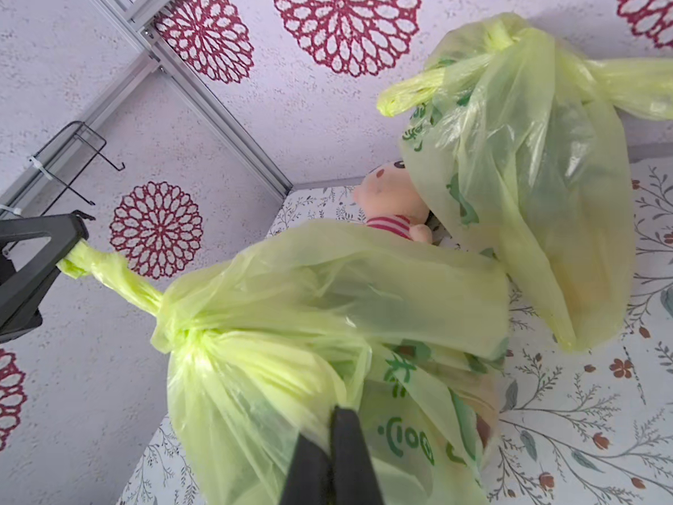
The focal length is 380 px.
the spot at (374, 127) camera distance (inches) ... 24.9
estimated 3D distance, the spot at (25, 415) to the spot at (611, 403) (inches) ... 29.8
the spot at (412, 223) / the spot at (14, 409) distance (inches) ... 25.1
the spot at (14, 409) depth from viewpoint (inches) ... 23.0
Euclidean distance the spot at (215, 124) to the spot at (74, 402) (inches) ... 20.7
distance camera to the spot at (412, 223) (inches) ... 19.9
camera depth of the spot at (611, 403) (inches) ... 13.3
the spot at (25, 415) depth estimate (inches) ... 23.4
